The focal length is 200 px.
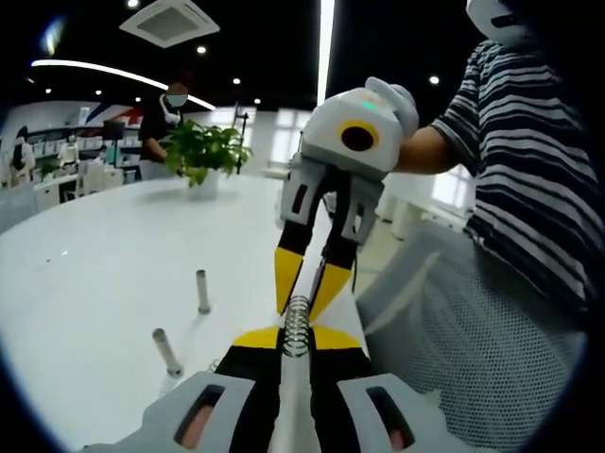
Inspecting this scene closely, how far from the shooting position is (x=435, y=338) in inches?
6.75

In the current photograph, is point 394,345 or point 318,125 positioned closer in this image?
point 318,125

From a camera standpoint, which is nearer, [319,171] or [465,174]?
[319,171]

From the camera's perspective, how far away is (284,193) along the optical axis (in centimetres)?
15.5

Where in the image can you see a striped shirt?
(529, 170)

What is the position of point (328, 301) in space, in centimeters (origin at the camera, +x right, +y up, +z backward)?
(2.1, -4.9, -14.0)

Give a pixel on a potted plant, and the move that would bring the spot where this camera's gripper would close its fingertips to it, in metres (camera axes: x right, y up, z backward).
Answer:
[203,156], offset (-0.370, 0.358, -0.549)

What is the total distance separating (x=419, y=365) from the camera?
6.43 inches

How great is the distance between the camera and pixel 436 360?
149 mm

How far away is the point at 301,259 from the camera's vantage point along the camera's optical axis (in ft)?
0.464

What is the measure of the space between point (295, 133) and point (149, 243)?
4.453 metres

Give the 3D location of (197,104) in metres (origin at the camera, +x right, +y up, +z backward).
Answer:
(-2.701, 3.441, -3.962)

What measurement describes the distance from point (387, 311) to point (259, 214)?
1.670 feet

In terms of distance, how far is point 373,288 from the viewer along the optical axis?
0.282 metres

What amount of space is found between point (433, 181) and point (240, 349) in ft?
14.204

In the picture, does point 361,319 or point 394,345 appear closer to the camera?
point 394,345

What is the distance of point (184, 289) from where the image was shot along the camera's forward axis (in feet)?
0.798

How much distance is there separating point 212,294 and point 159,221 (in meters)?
0.358

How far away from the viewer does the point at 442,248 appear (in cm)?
21.2
